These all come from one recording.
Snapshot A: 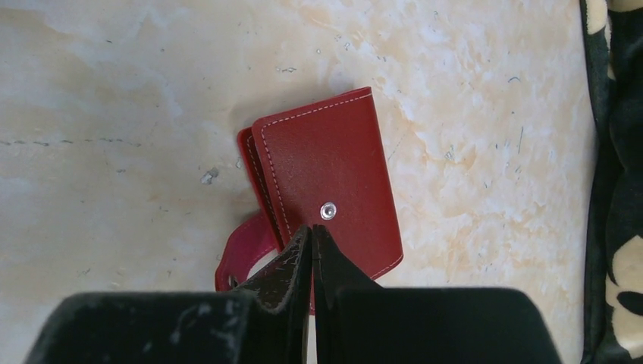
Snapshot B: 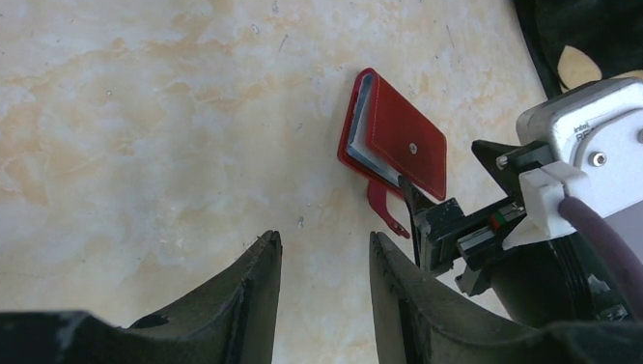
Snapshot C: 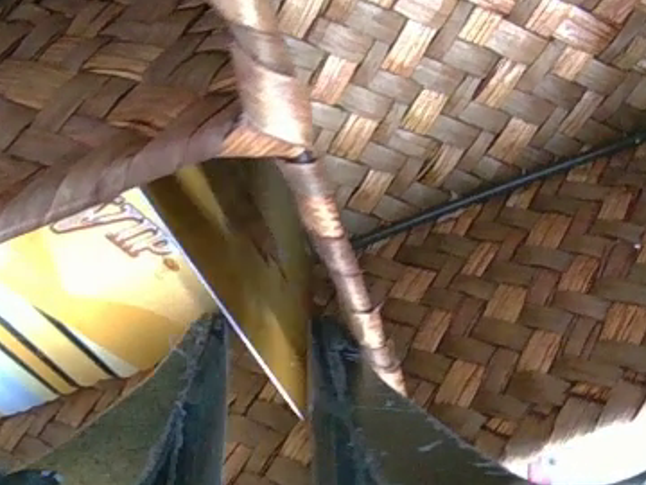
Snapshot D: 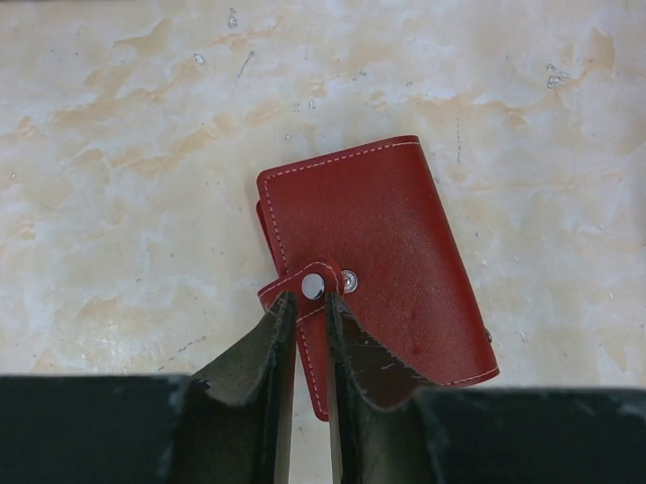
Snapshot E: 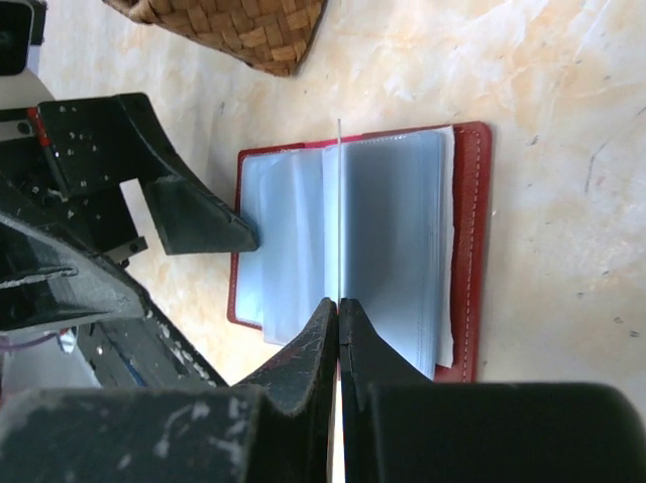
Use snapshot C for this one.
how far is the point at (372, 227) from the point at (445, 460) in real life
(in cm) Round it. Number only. 13
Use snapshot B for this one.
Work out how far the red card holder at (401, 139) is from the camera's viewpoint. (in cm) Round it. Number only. 32
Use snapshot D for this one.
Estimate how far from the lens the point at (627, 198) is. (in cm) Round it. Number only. 20
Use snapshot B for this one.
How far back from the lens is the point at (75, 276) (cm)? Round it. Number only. 19
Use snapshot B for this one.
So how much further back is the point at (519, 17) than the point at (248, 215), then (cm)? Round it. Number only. 30
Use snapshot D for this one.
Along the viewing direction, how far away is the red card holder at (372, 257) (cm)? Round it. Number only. 18
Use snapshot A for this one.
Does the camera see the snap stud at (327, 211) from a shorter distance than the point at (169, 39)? No.
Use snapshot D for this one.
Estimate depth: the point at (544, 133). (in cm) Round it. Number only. 20
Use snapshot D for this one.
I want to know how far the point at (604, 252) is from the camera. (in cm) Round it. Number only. 20
